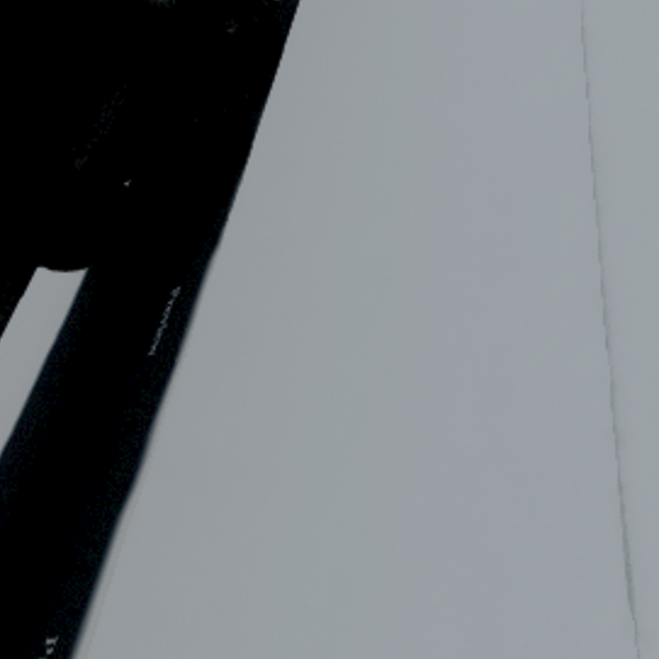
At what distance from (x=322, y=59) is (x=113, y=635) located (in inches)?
142

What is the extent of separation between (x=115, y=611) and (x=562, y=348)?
2.30 metres

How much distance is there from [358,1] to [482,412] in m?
3.69

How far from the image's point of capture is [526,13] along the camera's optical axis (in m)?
3.45

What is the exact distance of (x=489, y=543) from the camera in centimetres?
226

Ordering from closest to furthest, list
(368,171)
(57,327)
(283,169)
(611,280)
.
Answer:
(611,280)
(368,171)
(283,169)
(57,327)

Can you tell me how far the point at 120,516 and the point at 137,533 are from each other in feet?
4.32

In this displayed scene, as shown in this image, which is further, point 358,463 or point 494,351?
point 358,463

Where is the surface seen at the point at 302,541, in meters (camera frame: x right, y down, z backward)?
(-0.09, 0.72, -2.85)

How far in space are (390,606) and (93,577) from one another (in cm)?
296

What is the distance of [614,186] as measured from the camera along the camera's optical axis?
2.47m

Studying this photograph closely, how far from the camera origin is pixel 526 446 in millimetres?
2316

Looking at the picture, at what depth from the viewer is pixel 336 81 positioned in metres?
4.71

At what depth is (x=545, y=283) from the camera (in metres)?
2.56

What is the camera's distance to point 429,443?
2.61 metres

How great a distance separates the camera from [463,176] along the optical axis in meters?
3.20

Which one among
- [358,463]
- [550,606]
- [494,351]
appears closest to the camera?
[550,606]

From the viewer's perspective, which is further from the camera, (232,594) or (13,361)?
(13,361)

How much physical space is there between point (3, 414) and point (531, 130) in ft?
21.5

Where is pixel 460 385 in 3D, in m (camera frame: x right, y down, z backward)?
(0.44, 0.17, -2.62)

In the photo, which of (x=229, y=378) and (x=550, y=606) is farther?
(x=229, y=378)

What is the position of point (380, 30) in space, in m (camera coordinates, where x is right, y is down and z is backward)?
(0.32, -1.87, -4.62)

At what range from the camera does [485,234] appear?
2915mm
